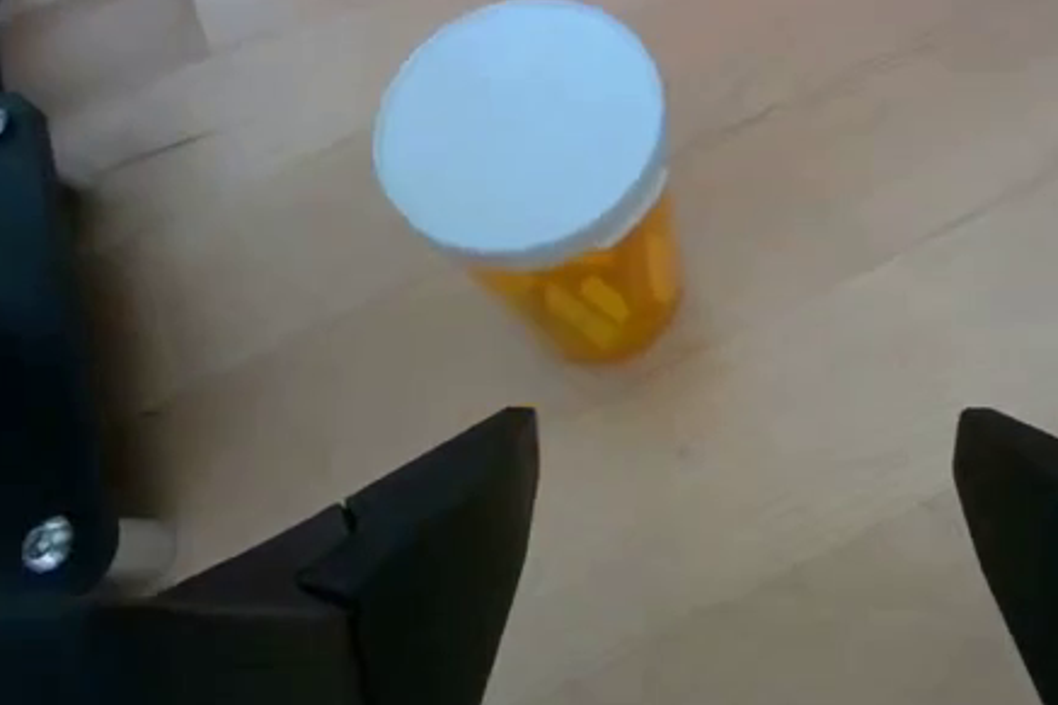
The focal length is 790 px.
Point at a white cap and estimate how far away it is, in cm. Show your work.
Pixel: (521, 151)
Edges: (376, 133), (662, 133)
Size in pixels = 662 - 376 = 286 px
Real size ≈ 4.3 cm
Distance = focal length × real size / size in pixels = 790 × 4.3 / 286 = 11.9 cm
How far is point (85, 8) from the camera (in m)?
0.224
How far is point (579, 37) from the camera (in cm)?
11.8
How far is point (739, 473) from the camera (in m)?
0.156
